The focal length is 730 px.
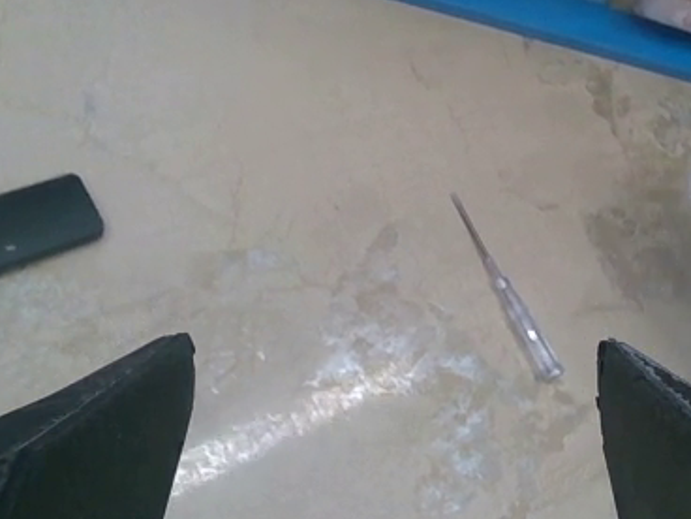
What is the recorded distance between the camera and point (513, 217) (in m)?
0.49

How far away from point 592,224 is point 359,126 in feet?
0.60

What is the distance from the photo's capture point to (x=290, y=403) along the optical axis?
0.39 metres

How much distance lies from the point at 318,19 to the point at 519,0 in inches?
6.89

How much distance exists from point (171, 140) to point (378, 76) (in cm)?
15.5

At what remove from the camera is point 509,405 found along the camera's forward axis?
0.43 m

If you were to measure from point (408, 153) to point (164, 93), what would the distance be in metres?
0.16

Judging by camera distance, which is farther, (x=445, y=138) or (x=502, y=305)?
(x=445, y=138)

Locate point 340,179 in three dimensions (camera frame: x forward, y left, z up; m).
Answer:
(0.464, 0.002, 0.050)

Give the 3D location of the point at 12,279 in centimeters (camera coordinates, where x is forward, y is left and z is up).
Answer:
(38.1, 16.3, -0.9)

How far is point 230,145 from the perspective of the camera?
0.45 meters

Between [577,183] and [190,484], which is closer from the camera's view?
[190,484]

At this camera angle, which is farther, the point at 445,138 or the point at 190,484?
the point at 445,138

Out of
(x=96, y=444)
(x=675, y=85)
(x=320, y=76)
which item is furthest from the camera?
(x=675, y=85)

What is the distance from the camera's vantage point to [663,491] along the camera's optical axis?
104 millimetres

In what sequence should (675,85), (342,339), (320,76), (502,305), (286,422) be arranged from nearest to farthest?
1. (286,422)
2. (342,339)
3. (502,305)
4. (320,76)
5. (675,85)

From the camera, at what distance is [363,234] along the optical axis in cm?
45.1

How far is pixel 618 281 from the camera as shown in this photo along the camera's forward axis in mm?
497

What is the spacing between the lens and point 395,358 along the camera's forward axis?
423 mm

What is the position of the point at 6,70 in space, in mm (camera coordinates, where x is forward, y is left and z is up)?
(429, 189, 106)

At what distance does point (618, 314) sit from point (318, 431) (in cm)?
22.7

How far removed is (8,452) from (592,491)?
39.5 cm

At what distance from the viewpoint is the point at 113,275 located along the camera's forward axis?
39.6 cm
